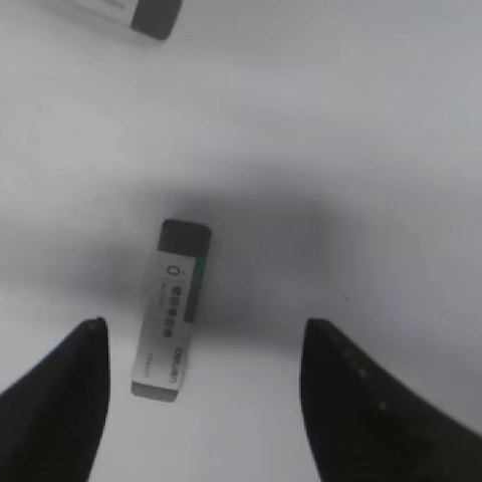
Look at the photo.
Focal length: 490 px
The grey-and-white eraser at [151, 17] is on the left or the right of the end effector?
left
How far must you still advance to be level with the grey-and-white eraser at [151, 17]? I need it in inches.
1.8
From the hand camera, give the grey-and-white eraser at [151, 17]'s vertical offset from the gripper centerline. I need it in inches.
up: 3.0
